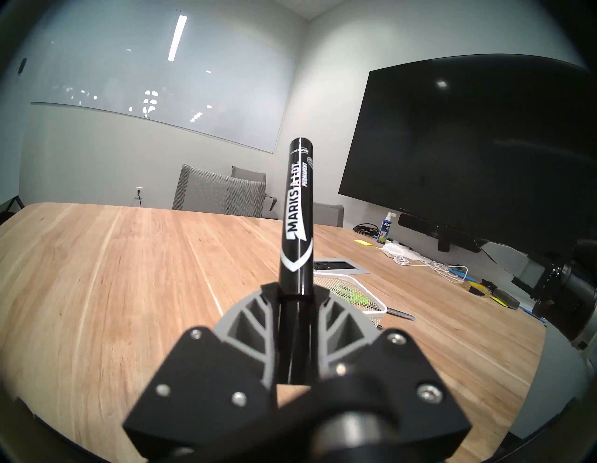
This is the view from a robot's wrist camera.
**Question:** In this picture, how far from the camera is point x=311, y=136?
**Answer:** It's roughly 2280 millimeters from the lens.

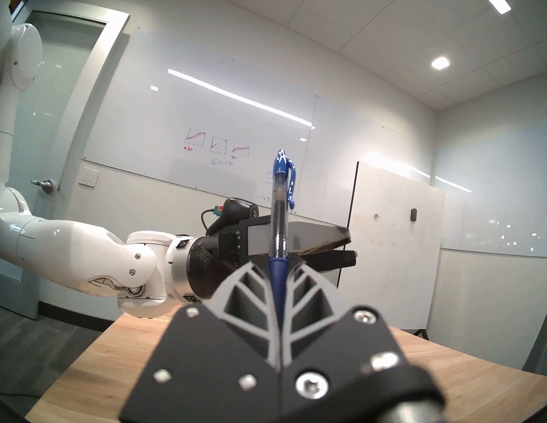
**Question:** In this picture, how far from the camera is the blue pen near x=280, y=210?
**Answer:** It's roughly 151 millimeters from the lens.

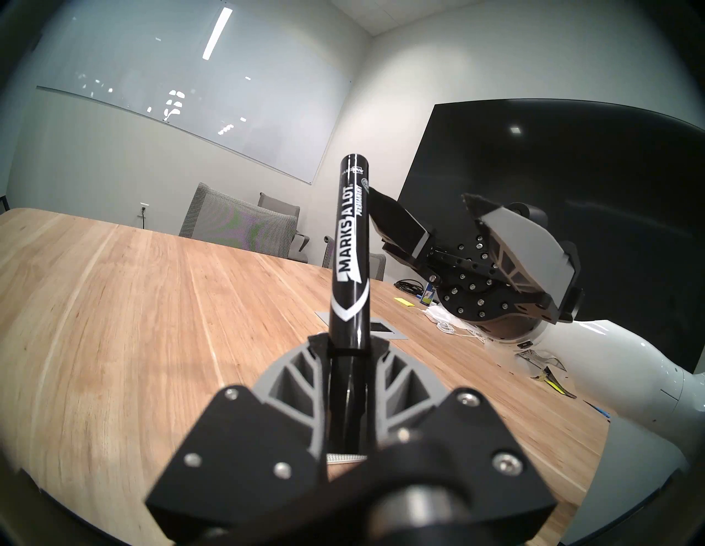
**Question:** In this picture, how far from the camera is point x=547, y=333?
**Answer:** It's roughly 236 millimeters from the lens.

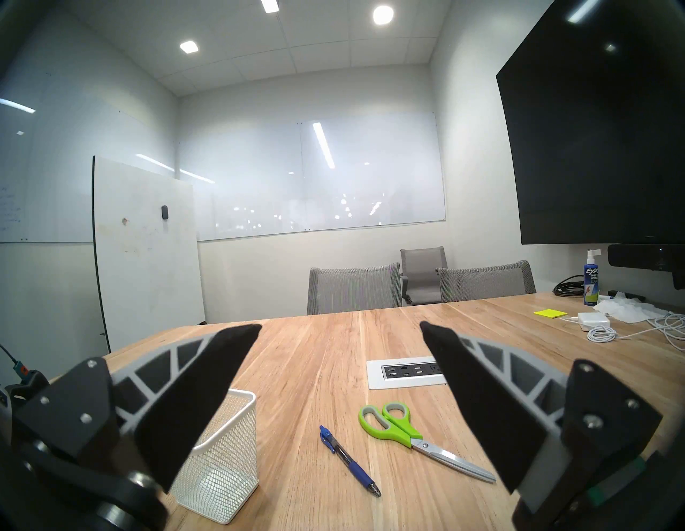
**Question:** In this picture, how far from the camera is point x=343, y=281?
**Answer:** It's roughly 1263 millimeters from the lens.

